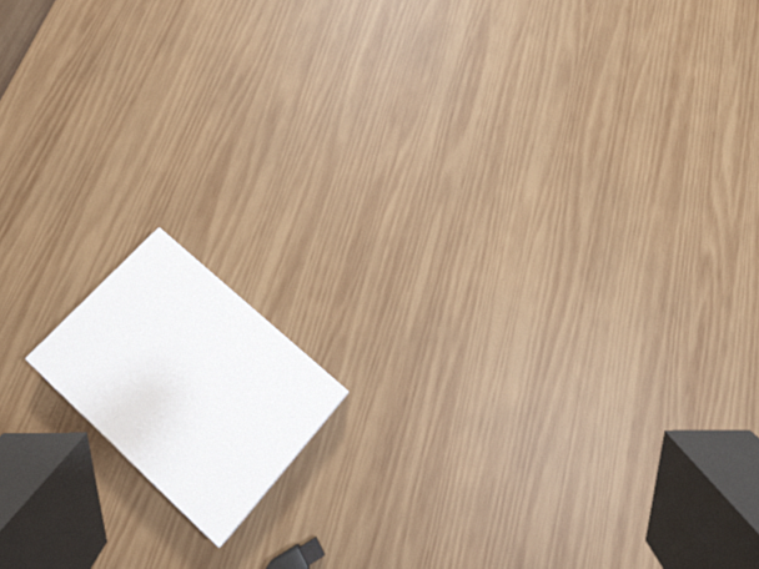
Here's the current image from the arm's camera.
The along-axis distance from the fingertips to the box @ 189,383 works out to 0.226 m.
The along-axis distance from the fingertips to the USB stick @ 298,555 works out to 0.187 m.
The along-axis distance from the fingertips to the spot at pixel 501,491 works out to 0.216 m.
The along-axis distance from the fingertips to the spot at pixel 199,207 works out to 0.316 m.
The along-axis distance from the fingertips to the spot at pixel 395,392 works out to 0.248 m.
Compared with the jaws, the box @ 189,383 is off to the left.
